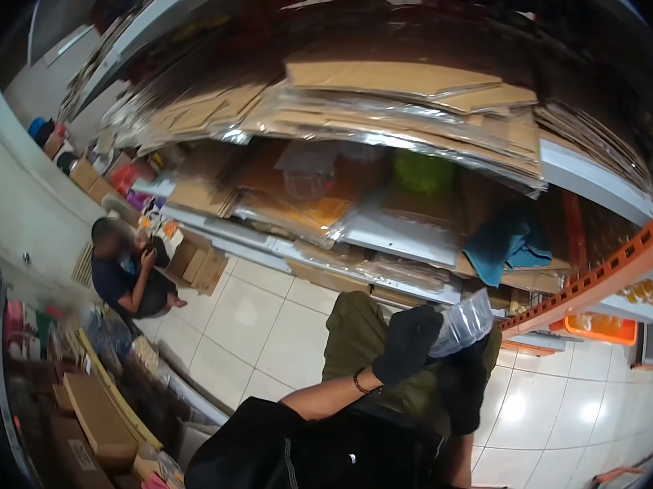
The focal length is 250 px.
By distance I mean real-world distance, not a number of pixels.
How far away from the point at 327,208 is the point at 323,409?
0.421m

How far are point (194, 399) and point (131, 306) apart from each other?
0.722 meters

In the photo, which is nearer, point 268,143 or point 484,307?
point 484,307

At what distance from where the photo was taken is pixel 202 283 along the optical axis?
50.14 inches

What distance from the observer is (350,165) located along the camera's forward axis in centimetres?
59.6

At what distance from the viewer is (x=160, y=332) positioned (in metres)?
1.981

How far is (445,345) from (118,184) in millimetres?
3252

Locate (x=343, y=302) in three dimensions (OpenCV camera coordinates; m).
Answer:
(0.049, 0.171, 0.730)

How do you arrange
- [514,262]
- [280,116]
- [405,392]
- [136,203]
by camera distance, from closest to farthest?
[280,116] < [514,262] < [405,392] < [136,203]

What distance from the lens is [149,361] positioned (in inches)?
38.55

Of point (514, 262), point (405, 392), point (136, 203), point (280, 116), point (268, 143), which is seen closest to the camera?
point (280, 116)

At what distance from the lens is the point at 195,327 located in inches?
52.07

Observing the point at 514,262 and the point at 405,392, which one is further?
the point at 405,392

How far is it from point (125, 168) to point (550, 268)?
11.040 ft

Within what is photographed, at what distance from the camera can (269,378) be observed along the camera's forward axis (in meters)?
1.094

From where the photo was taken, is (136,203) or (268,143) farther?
(136,203)

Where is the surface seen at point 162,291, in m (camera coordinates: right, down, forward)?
(-1.078, 0.307, 1.375)

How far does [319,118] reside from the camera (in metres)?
0.251

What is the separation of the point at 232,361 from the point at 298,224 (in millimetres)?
969

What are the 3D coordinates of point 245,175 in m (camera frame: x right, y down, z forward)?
(-0.241, -0.205, 0.699)

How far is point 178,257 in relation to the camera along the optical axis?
1.437 meters

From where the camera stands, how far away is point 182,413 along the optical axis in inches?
33.45

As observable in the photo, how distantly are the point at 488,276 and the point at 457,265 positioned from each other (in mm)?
72
